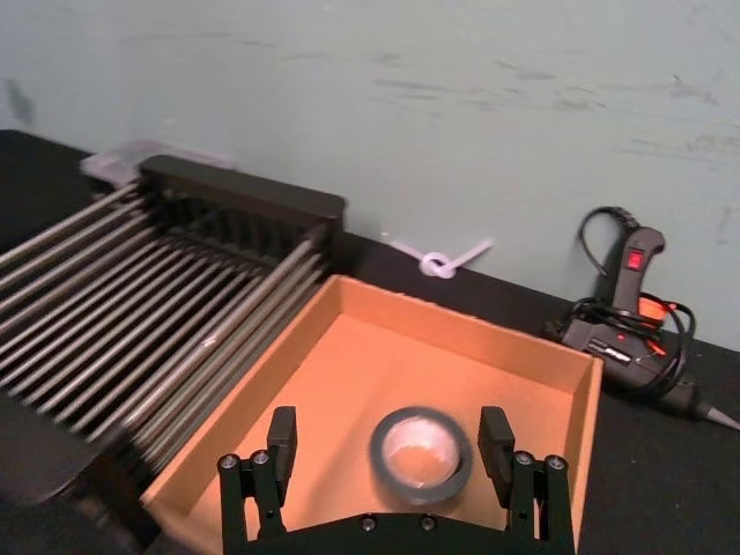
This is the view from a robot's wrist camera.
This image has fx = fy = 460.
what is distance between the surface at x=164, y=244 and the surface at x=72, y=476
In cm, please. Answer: Approx. 29 centimeters.
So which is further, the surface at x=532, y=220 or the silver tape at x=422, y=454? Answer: The surface at x=532, y=220.
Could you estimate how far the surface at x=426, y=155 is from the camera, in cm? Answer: Approx. 38 centimeters.
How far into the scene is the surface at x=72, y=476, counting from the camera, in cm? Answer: Approx. 19 centimeters.
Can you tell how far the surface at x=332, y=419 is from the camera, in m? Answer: Approx. 0.31 meters.
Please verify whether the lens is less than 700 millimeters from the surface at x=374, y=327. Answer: Yes.
